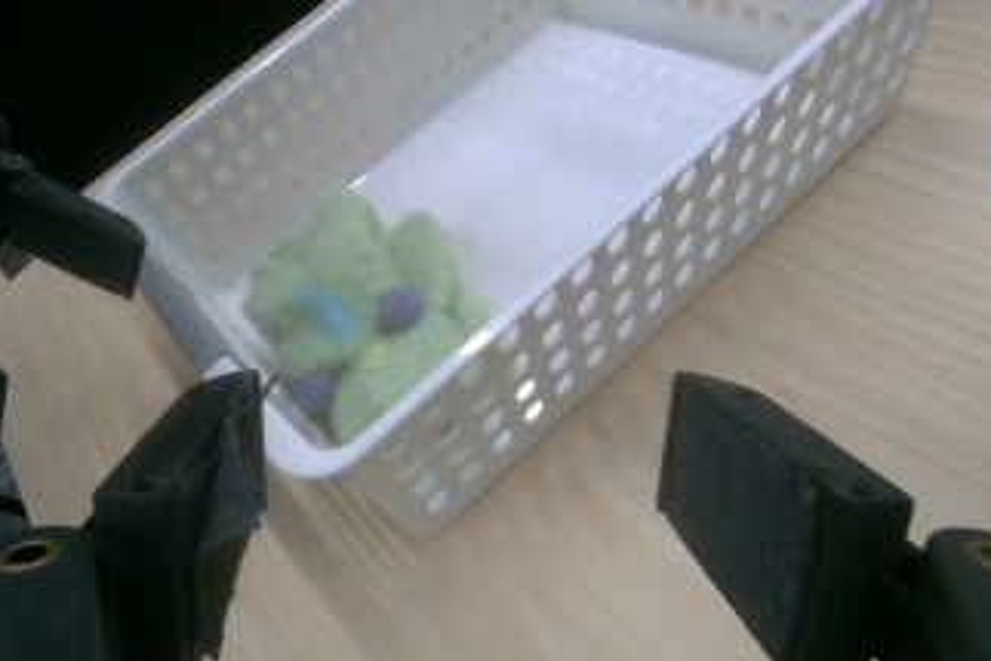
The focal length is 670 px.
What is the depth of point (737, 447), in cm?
8.3
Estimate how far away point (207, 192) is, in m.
0.325
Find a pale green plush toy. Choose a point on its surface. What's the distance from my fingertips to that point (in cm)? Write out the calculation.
Where the fingertips would meet: at (454, 420), depth: about 11.2 cm
Pale green plush toy: at (364, 312), depth: about 25.0 cm
Ahead = object depth - fingertip depth = 25.0 - 11.2 = 13.8 cm
Right of the fingertips: about -2.2 cm
Down from the fingertips: about -3.0 cm
Distance = sqrt(ahead^2 + right^2 + down^2) = sqrt(13.8^2 + (-2.2)^2 + (-3.0)^2) = 14.3 cm
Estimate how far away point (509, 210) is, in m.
0.313
